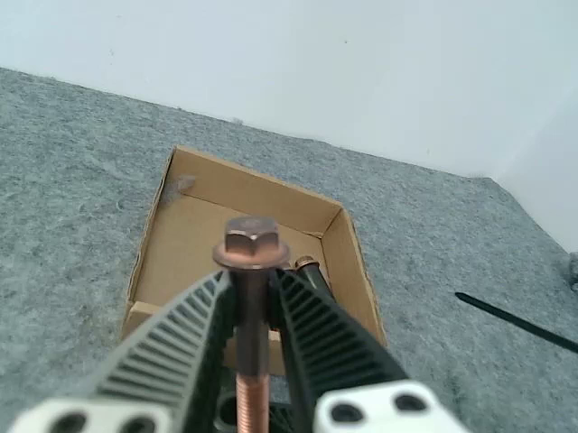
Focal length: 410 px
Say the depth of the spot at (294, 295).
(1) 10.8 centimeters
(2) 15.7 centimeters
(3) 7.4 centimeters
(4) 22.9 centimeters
1
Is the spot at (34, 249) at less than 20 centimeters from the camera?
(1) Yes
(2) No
2
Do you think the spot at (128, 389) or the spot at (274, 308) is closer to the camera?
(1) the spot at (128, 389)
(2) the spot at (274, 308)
1
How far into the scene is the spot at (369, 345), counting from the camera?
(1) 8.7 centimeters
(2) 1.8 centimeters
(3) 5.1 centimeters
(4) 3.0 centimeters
1
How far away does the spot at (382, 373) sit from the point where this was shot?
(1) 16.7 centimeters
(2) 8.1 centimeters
2
